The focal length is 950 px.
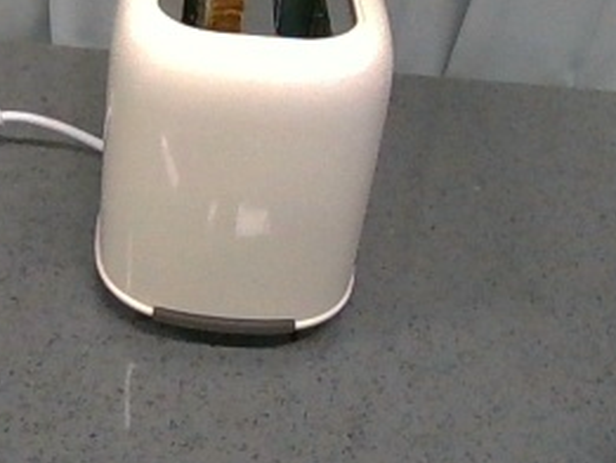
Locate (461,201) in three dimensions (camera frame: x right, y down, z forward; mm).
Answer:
(94, -20, 616)

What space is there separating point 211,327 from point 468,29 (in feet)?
1.135

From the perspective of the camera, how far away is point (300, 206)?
429mm

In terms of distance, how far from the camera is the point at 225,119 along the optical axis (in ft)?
1.301

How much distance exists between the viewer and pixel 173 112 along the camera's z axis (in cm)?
39.5

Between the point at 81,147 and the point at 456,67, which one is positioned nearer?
the point at 81,147

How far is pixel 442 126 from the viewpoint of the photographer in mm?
688

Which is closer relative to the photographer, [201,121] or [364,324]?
[201,121]

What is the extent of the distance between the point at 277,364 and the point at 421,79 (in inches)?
13.12

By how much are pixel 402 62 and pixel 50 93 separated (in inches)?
10.52

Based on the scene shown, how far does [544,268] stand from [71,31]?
14.76 inches

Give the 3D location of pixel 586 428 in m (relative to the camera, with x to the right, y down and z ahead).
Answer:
(0.129, 0.091, 0.480)

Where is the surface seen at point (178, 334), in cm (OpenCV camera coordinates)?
(-6.7, 5.2, 48.4)

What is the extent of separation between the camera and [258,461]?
0.432 meters

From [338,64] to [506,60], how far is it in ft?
1.161

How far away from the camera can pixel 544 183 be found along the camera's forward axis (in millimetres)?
648

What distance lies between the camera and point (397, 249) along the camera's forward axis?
568mm

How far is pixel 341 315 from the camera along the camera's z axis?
1.692 ft

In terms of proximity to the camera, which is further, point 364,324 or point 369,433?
point 364,324

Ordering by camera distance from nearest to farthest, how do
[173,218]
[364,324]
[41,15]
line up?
[173,218] < [364,324] < [41,15]

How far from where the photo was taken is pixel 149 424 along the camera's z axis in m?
0.437

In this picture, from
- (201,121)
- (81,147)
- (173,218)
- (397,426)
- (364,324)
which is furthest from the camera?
(81,147)

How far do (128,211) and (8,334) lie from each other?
96 millimetres
